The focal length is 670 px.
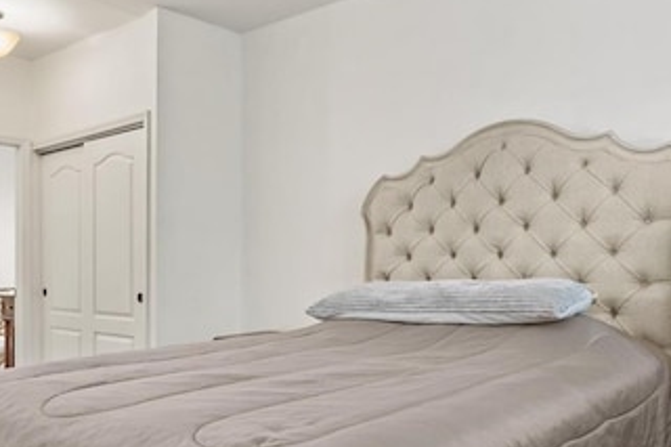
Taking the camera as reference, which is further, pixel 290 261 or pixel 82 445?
pixel 290 261

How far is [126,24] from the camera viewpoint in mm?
4172

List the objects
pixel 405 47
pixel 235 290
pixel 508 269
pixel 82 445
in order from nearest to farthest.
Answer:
pixel 82 445 → pixel 508 269 → pixel 405 47 → pixel 235 290

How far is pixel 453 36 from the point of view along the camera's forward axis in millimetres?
3237

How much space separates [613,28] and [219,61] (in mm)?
2383

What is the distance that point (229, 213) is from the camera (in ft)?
13.7

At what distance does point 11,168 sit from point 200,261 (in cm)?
413

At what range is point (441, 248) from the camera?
9.74 feet

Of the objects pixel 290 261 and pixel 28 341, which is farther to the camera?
pixel 28 341

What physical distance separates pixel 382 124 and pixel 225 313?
152cm

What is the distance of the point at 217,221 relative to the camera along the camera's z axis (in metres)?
4.10

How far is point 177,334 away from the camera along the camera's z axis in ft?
12.6

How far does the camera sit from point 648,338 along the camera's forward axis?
2283 mm

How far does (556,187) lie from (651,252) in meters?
0.47

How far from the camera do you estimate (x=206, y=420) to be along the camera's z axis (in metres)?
1.10

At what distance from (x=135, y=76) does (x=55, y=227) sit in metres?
1.35

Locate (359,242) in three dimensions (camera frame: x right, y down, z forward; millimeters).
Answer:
(133, 107, 3552)

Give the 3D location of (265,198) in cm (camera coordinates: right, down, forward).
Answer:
(-42, -14, 408)

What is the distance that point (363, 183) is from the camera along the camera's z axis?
140 inches

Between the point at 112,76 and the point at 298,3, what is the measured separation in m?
1.27

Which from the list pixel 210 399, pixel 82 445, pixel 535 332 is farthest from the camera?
pixel 535 332

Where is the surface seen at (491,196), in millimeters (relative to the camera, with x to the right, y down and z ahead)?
(673, -112, 2847)

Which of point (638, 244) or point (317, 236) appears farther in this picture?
point (317, 236)
